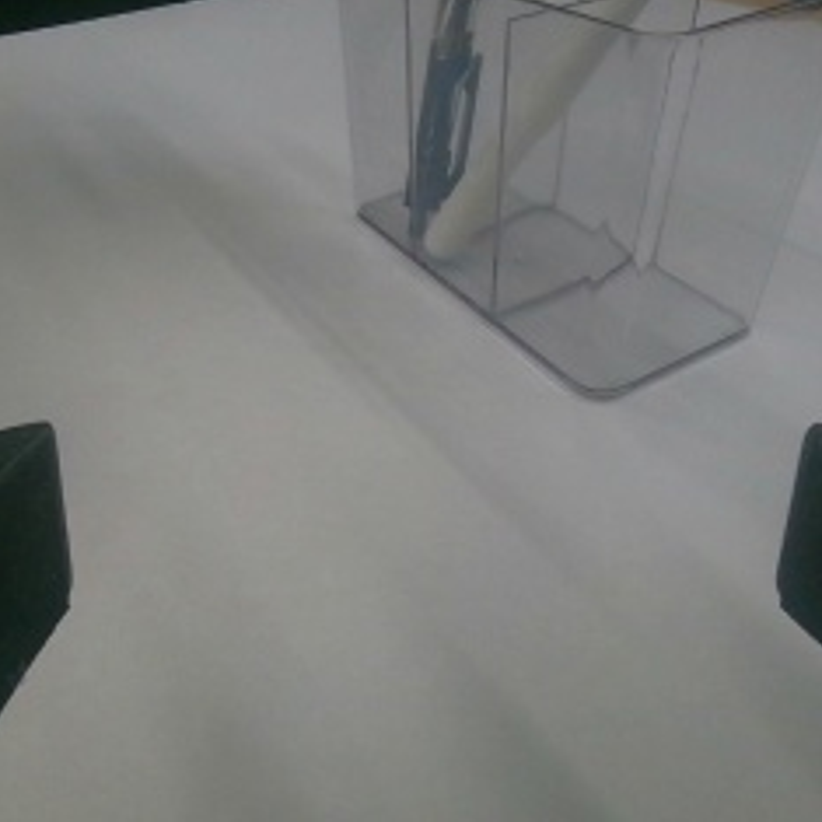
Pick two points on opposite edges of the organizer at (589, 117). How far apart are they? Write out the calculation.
Real size ≈ 13.1 cm
Edges: (355, 188), (795, 188)
Size in pixels = 795 − 355 = 440 px
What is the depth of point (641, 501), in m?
0.163
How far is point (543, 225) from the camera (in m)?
0.177
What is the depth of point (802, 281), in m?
0.223
